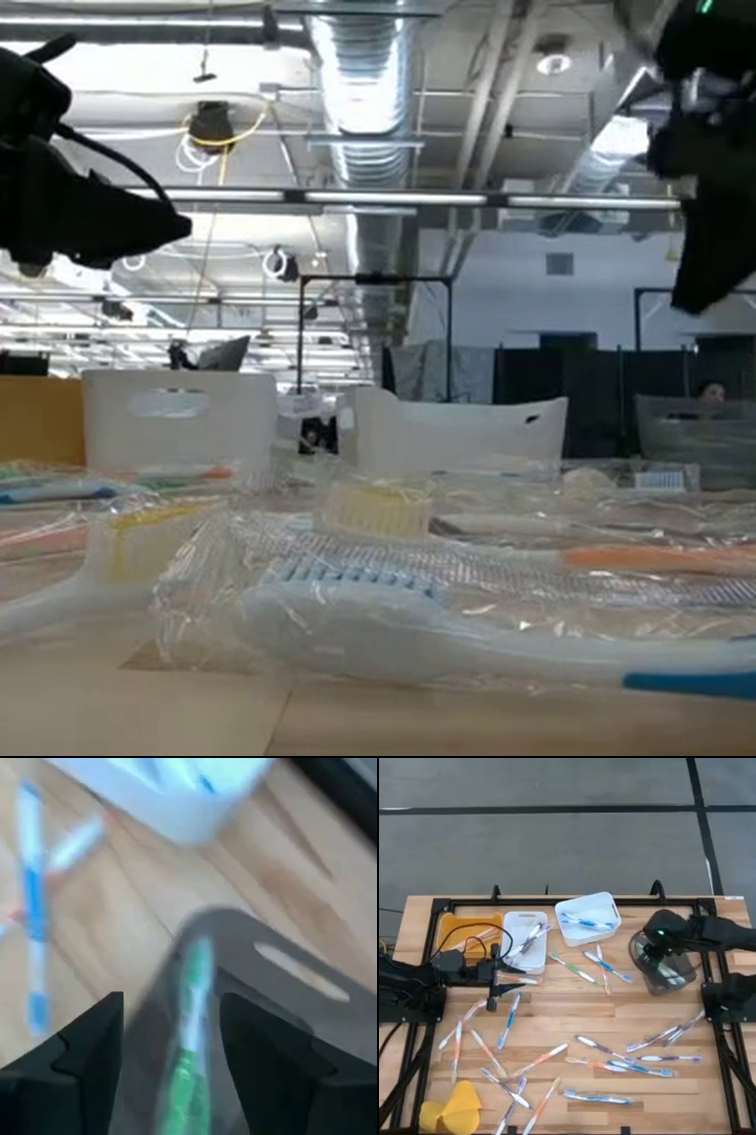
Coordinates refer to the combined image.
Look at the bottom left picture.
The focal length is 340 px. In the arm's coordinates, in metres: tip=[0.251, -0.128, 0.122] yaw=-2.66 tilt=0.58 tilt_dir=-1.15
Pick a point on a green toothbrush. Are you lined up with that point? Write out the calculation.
Green toothbrush: pixel (192, 1009)
Going straight down, the gripper lands at: (147, 1016)
Offset right in the image ≈ 0.032 m
Offset up in the image ≈ 0.005 m
Image right, in the arm's axes = (cos(yaw), sin(yaw)) = (cos(-2.66), sin(-2.66)) = (-0.886, -0.463)
Image up, in the arm's axes = (-sin(yaw), cos(yaw)) = (0.463, -0.886)
Move = offset right · image right + offset up · image up = 0.032 · (-0.886, -0.463) + 0.005 · (0.463, -0.886) = (-0.026, -0.019) m
New position = tip + move = (0.251, -0.128) + (-0.026, -0.019) = (0.225, -0.147) m
Distance to move = √((-0.026)² + (-0.019)²) = 0.032 m
Lined up (within 0.02 m)? 0.032 ≥ 0.02, so no
